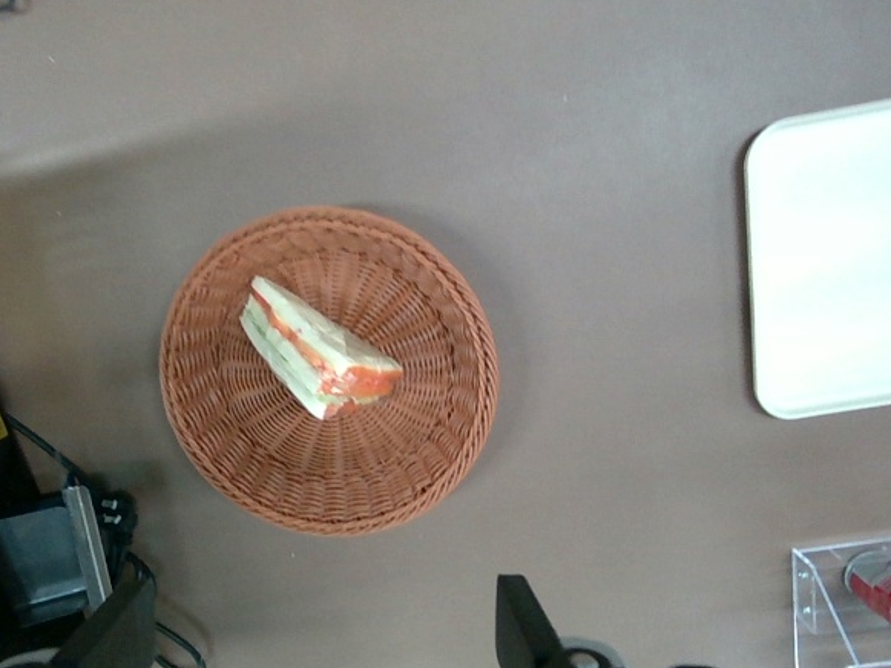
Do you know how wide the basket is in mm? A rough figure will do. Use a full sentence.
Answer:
To fit around the basket, the fingers should spread 289 millimetres.
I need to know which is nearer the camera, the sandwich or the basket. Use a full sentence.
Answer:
Looking at the sandwich and the basket, what sits nearer the lens is the sandwich.
